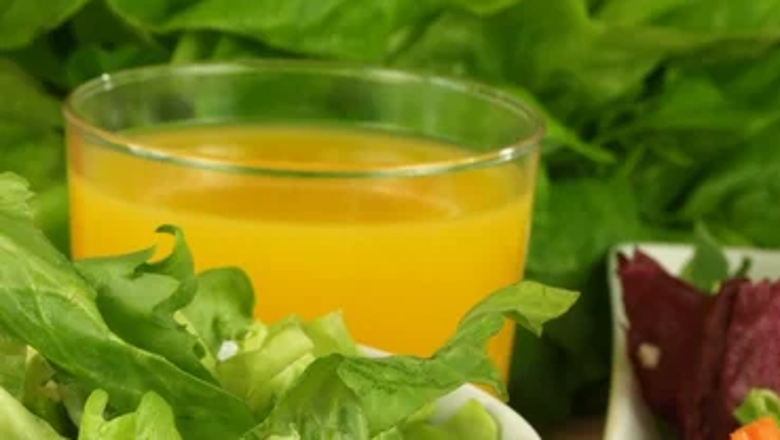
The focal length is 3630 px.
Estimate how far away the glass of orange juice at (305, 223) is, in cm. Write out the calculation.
Edges: (67, 172), (530, 229)
Actual size ≈ 8.5 cm
Apparent size = √((530 - 67)² + (229 - 172)²) = 466 px
Depth = focal length · actual size / apparent size = 3630 · 8.5 / 466 = 66.2 cm
